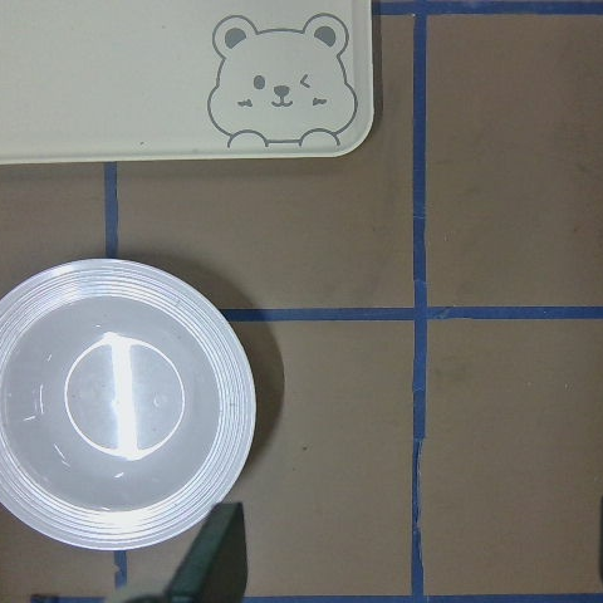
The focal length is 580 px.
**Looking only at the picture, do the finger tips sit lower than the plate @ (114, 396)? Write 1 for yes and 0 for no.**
1.

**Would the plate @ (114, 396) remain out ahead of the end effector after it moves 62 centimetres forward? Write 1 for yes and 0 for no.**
0

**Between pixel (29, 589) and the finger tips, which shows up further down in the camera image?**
Pixel (29, 589) is further down in the camera image.

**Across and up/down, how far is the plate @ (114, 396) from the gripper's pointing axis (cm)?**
You'd move 22.3 centimetres left and 5.3 centimetres down.

